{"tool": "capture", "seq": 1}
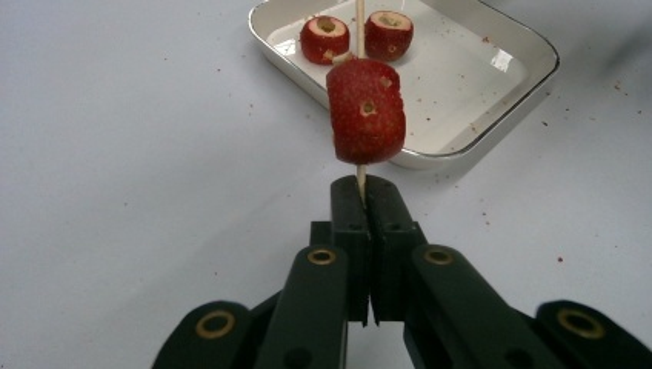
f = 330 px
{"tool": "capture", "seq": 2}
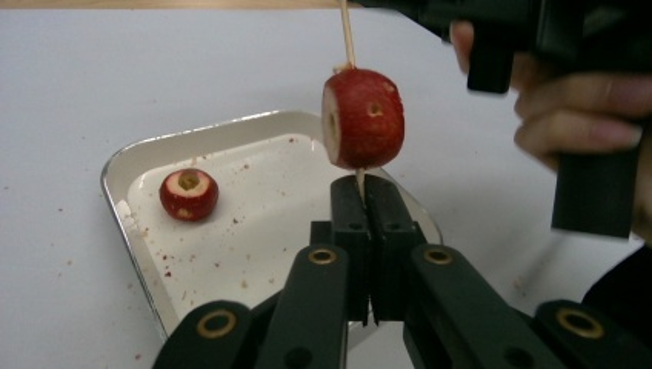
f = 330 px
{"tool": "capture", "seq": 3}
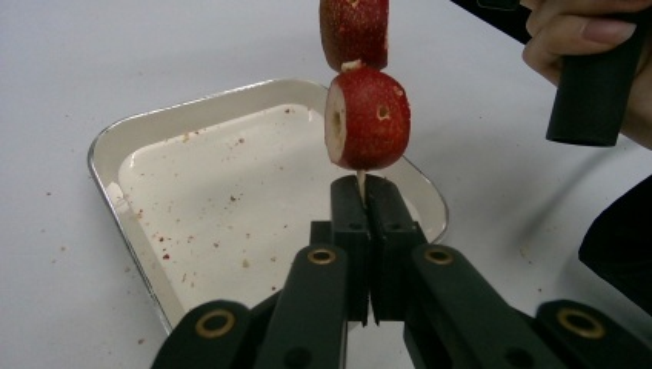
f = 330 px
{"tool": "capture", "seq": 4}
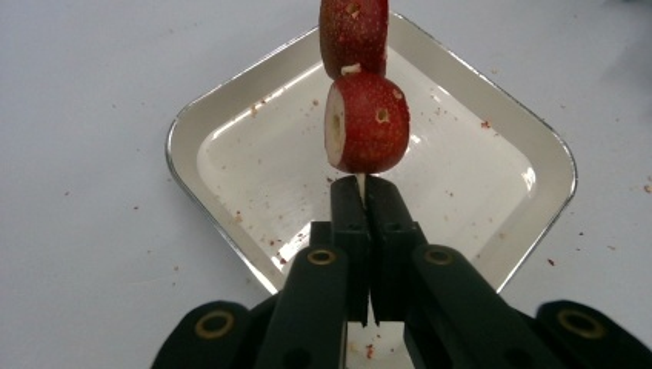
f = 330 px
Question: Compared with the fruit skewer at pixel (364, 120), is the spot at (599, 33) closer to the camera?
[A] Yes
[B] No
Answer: [B]

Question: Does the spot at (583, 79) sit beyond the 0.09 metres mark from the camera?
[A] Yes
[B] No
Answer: [A]

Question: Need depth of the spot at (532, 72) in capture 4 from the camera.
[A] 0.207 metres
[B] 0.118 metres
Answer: [A]

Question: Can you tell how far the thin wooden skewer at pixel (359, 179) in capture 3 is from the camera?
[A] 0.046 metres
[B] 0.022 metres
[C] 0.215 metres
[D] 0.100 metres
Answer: [D]

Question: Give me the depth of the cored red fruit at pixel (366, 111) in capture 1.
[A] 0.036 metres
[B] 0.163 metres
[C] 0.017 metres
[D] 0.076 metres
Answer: [D]

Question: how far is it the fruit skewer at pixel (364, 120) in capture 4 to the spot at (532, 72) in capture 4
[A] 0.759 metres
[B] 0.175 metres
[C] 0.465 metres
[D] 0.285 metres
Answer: [B]

